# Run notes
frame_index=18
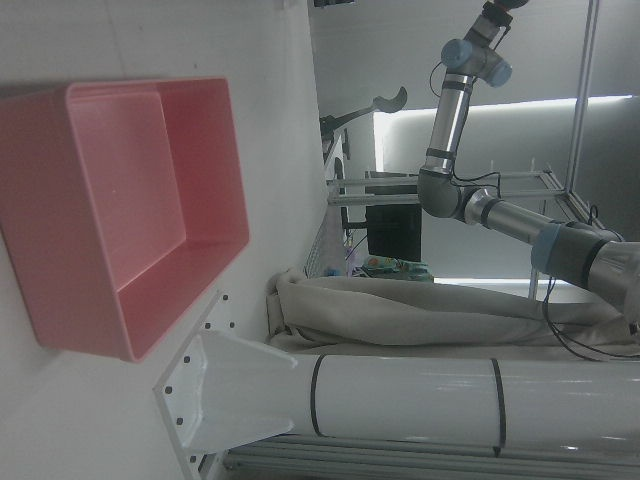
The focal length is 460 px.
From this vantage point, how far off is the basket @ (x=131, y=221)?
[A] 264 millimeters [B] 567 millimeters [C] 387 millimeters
B
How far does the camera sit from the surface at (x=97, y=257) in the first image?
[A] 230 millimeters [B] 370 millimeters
B
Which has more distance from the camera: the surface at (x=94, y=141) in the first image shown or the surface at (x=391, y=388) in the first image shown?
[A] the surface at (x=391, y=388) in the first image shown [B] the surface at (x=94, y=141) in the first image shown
A
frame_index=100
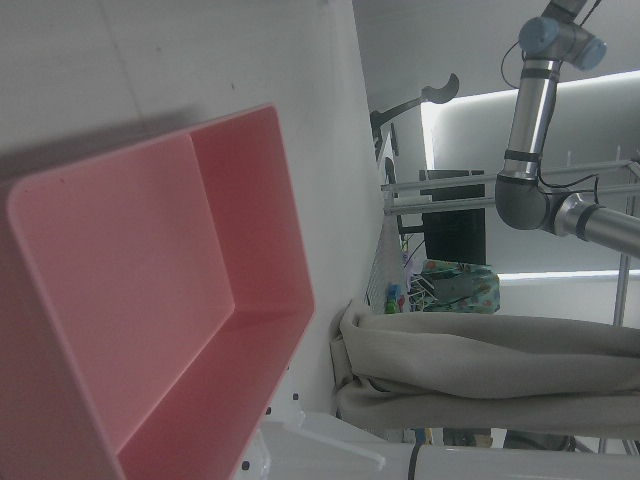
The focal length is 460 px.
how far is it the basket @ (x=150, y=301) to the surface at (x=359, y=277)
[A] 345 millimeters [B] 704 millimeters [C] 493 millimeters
B
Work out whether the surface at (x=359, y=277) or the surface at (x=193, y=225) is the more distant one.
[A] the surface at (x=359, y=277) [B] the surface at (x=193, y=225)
A
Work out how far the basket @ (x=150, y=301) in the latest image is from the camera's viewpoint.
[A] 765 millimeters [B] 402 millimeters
B
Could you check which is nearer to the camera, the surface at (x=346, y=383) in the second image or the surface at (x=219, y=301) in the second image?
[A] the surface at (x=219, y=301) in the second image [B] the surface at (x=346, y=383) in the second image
A
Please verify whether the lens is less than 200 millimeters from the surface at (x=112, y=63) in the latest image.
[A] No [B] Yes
A
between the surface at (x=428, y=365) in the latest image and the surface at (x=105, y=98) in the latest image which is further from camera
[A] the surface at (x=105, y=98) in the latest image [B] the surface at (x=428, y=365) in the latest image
B
